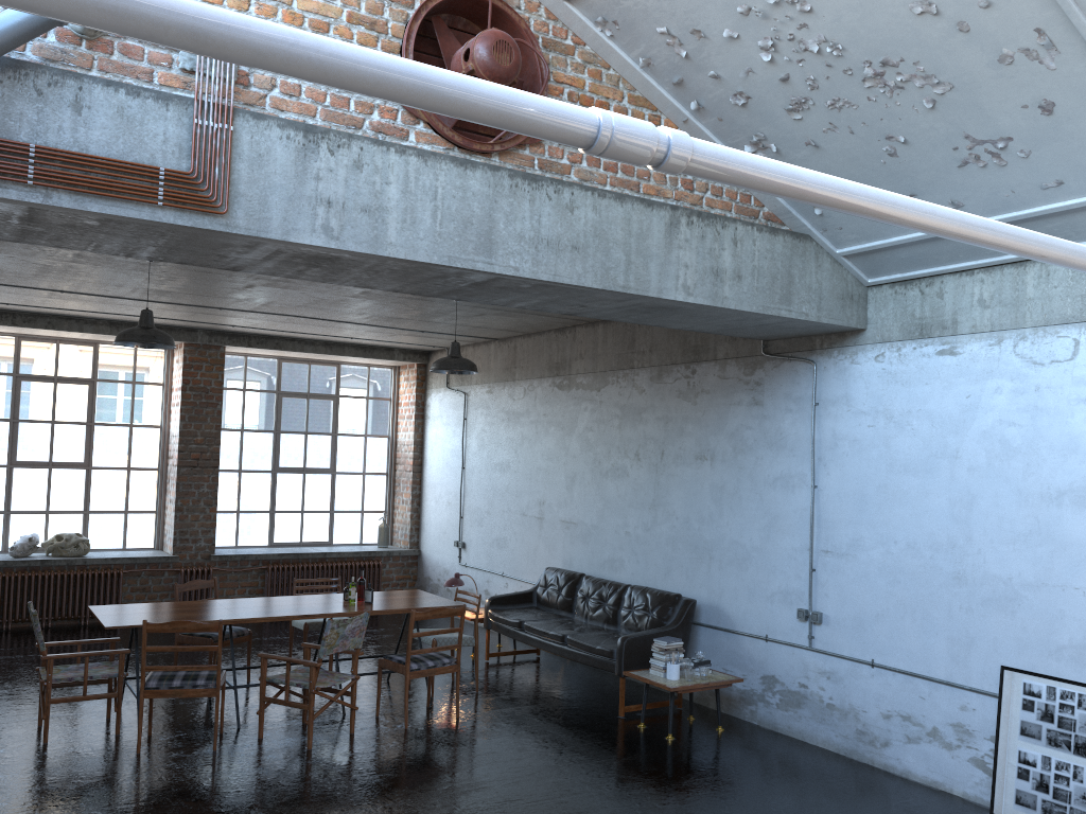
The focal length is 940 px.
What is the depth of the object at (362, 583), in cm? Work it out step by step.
Opposite edges: (362, 567), (361, 604)
Actual size ≈ 34.9 cm
Size in pixels = √((362 - 361)² + (604 - 567)²) = 37 px
Distance = focal length · actual size / size in pixels = 940 · 34.9 / 37 = 886.6 cm
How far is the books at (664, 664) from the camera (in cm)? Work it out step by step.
Opposite edges: (649, 661), (682, 664)
Actual size ≈ 28.7 cm
Size in pixels = √((682 - 649)² + (664 - 661)²) = 33 px
Distance = focal length · actual size / size in pixels = 940 · 28.7 / 33 = 817.5 cm
